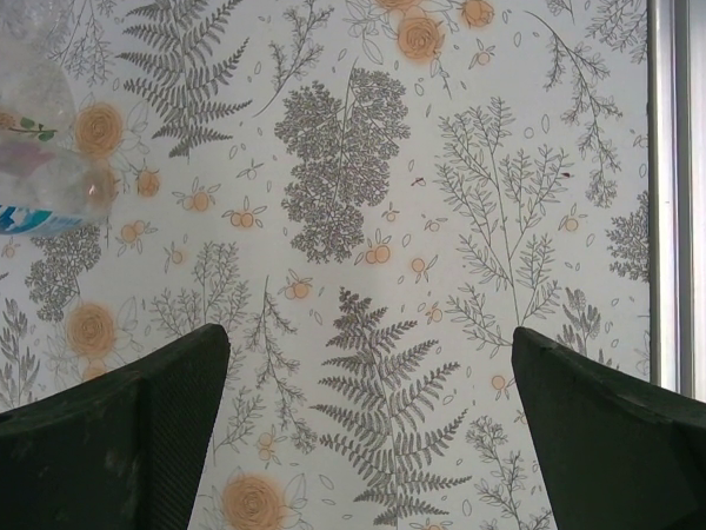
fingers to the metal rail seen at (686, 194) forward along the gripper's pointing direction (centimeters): 13.3
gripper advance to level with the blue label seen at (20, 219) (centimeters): 12.9
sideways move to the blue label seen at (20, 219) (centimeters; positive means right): -22.0
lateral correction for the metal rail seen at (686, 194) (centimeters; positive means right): 18.9
